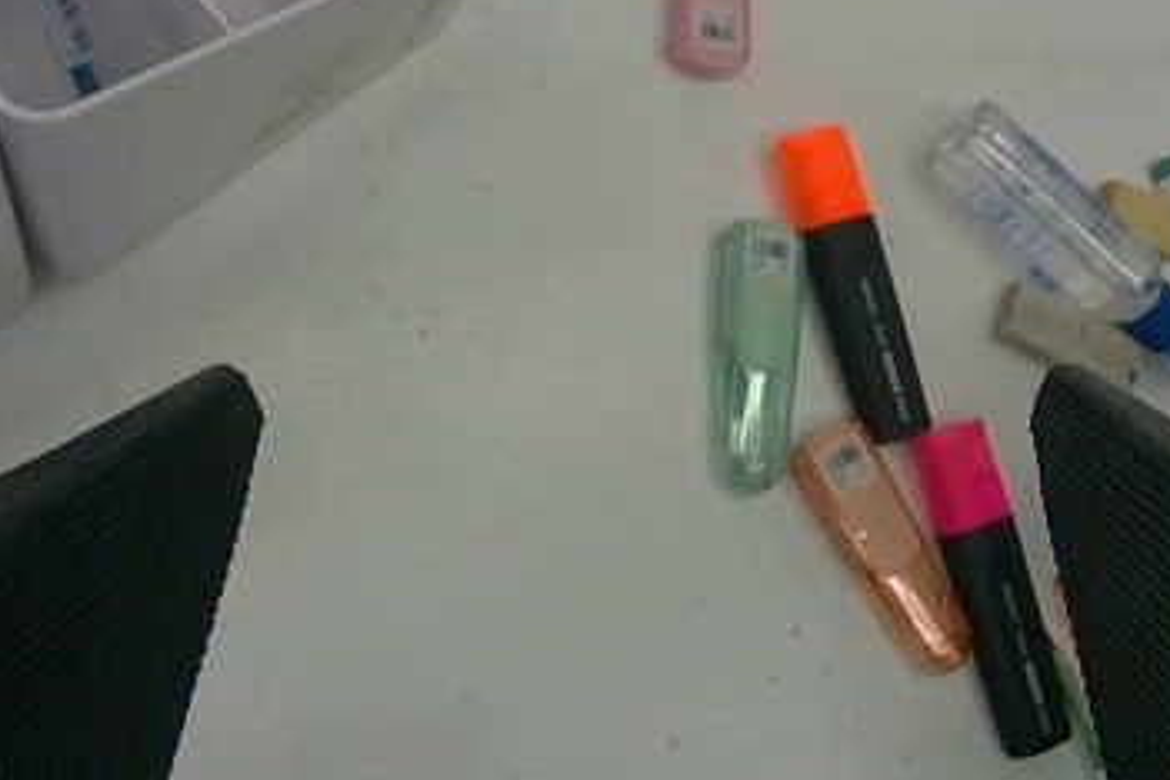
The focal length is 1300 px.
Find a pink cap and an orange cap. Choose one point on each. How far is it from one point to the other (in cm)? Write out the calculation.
Pink cap: pixel (958, 471), depth ≈ 41.5 cm
Orange cap: pixel (825, 191), depth ≈ 42.5 cm
Gap across the image ≈ 9.9 cm
Depth gap = 42.5 − 41.5 = 1.0 cm
Distance = √(gap across the image² + depth gap²) = √(9.9² + 1.0²) = 10.0 cm
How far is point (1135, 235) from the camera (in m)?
0.453
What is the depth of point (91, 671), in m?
0.108
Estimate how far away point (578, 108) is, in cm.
41.8
